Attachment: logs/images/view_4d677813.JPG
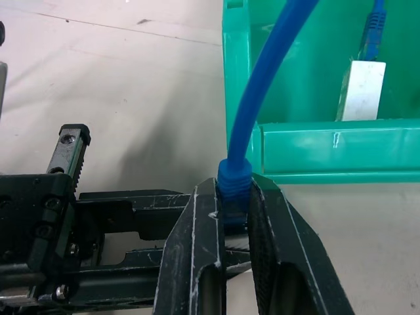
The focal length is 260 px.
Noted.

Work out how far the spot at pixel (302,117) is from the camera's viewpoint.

~15.9 cm.

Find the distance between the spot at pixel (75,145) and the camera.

~11.3 cm.

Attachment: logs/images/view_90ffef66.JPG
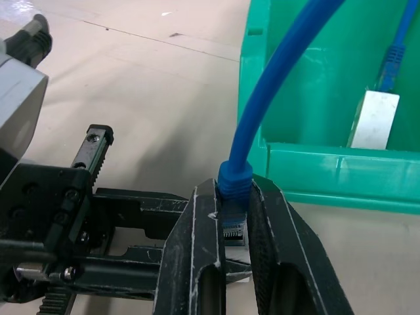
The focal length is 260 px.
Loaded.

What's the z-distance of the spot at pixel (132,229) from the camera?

~14.3 cm.

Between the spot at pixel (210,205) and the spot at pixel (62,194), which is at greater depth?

The spot at pixel (62,194).

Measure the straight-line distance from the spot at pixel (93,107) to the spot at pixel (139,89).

~3.7 cm.

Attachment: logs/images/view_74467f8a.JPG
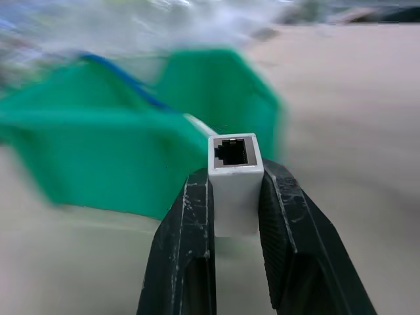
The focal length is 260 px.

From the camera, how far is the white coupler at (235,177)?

~7.9 cm.

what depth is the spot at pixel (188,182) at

~8.0 cm.

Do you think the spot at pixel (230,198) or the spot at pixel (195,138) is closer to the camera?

The spot at pixel (230,198).

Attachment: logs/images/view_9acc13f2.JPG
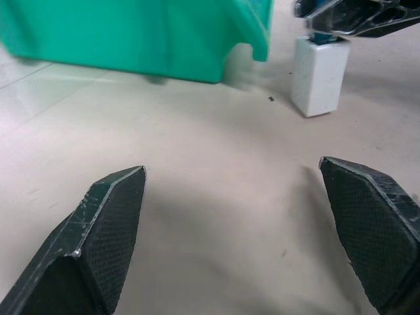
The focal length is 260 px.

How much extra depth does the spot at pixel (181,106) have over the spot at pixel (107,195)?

~7.6 cm.

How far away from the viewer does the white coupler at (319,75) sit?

~12.2 cm.

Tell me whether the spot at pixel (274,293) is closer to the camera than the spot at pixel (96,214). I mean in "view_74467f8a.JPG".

Yes.

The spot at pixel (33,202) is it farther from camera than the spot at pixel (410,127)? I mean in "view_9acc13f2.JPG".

No.

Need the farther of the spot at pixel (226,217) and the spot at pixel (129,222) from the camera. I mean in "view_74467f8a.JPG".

The spot at pixel (129,222).

